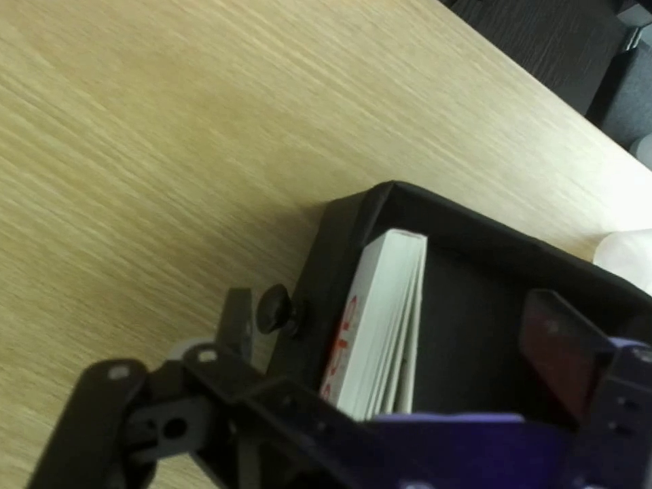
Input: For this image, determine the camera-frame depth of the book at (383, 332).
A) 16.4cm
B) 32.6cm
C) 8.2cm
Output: A
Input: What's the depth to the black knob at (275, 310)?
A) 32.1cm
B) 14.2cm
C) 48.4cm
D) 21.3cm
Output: D
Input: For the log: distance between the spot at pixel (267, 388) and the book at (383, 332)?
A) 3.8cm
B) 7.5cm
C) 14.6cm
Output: B
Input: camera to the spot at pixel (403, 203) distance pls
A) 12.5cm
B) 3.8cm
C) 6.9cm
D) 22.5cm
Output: D
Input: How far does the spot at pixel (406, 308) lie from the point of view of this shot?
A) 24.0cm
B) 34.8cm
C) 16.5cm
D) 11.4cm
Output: C
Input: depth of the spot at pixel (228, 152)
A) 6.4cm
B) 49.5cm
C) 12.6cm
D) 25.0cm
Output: D
